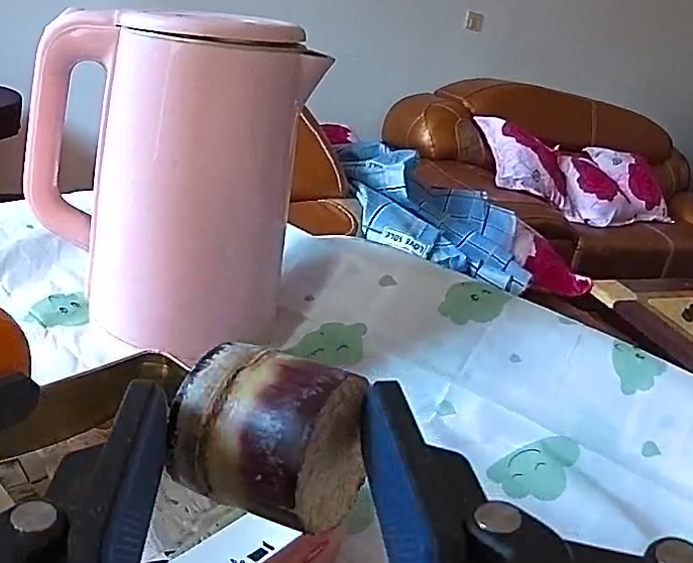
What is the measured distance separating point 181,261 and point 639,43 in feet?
12.16

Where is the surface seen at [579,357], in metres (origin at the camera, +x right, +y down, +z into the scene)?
(0.165, 0.055, 0.415)

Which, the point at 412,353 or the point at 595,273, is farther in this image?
the point at 595,273

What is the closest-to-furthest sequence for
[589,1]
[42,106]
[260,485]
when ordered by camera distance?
[260,485] → [42,106] → [589,1]

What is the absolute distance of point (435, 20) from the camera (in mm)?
2676

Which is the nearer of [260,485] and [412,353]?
[260,485]

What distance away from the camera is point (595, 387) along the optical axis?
1.314ft

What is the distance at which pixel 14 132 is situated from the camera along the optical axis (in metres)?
1.79

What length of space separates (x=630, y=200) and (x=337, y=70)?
58.51 inches

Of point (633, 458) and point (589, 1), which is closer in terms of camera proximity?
point (633, 458)

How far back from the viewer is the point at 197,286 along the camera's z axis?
0.38 metres

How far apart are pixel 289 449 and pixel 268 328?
33.6 centimetres

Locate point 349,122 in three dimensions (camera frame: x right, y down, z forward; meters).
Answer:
(0.022, -0.708, 2.716)

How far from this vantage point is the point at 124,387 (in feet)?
1.07

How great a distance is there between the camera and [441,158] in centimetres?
248.5

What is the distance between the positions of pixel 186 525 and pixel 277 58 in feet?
0.85

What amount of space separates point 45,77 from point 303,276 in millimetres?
251

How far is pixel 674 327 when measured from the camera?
1.50m

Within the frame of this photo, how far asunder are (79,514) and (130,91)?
321mm

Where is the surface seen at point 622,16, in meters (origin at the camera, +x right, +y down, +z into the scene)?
(1.659, -1.482, 3.118)

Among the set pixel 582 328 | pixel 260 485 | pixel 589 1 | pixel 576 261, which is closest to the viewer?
pixel 260 485

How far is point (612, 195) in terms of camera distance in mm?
2590

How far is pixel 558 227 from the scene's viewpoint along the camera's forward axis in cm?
223.9
